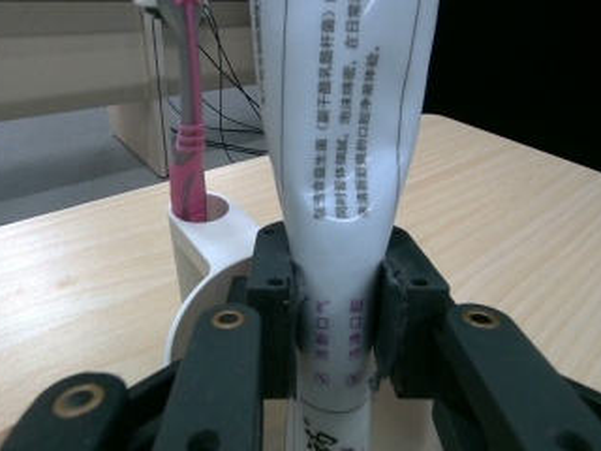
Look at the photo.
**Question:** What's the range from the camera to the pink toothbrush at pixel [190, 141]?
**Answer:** 12.2 cm.

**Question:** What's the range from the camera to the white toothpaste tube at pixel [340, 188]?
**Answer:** 7.8 cm.

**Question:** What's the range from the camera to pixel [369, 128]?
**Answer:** 7.4 cm.

